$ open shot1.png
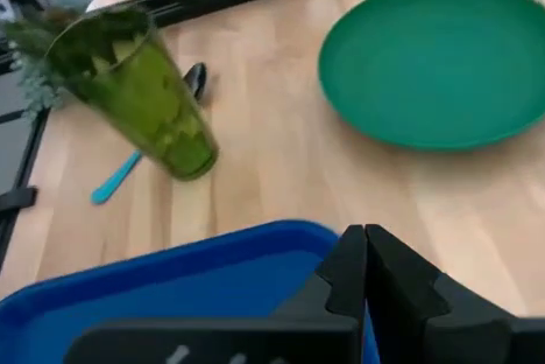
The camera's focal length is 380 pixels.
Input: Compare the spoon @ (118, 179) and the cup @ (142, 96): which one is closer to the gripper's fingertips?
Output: the cup
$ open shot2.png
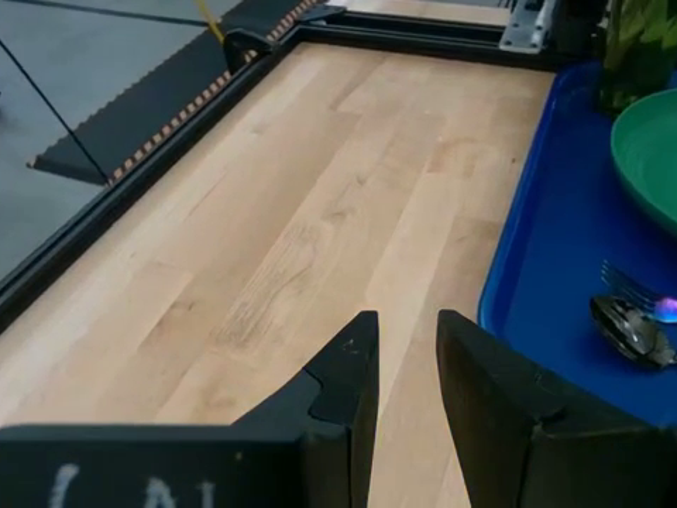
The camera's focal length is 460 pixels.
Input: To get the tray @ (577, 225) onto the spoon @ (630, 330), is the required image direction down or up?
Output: down
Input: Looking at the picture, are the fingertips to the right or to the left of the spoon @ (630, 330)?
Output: left
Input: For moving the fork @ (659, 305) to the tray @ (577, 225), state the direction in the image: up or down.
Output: up
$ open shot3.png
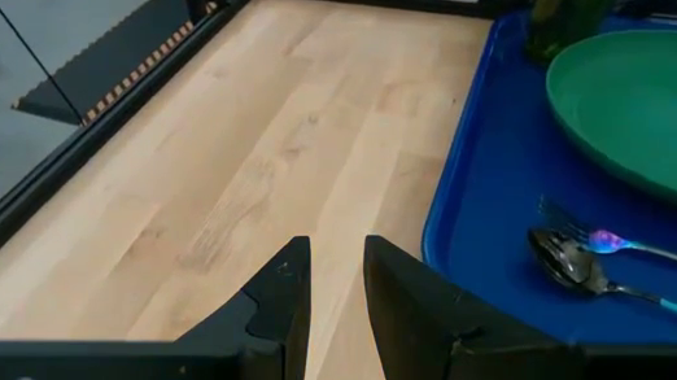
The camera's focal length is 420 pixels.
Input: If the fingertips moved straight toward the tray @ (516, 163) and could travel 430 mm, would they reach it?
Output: yes
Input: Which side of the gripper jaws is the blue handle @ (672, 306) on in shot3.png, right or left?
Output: right
